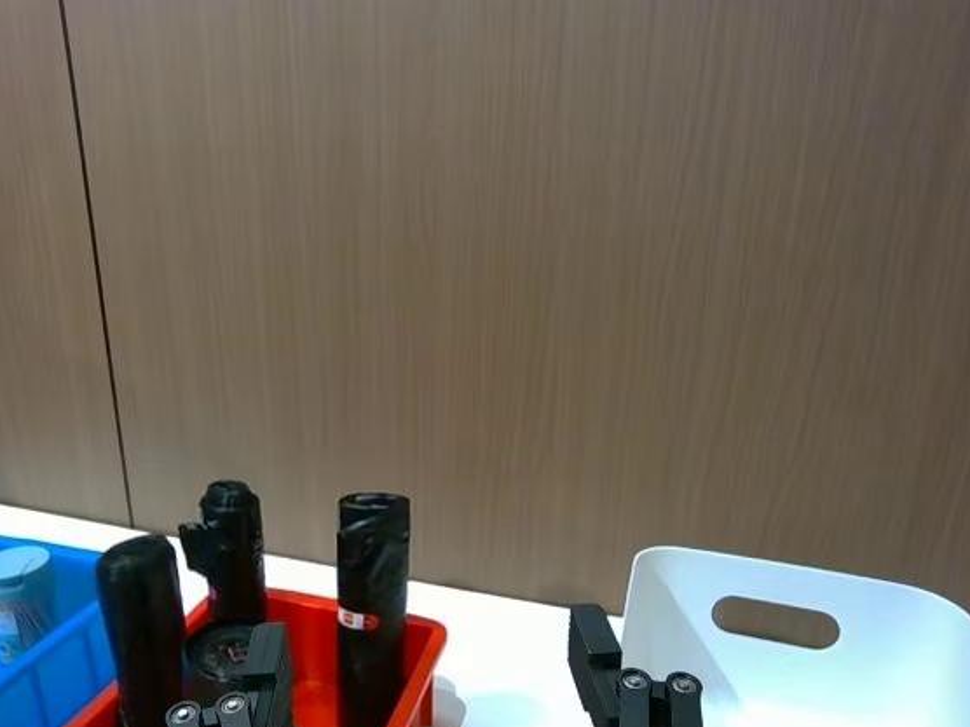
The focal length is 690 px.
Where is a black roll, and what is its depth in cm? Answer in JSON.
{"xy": [372, 541], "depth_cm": 41.8}
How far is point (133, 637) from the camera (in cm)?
36.2
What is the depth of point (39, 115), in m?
0.63
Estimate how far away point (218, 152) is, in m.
0.59
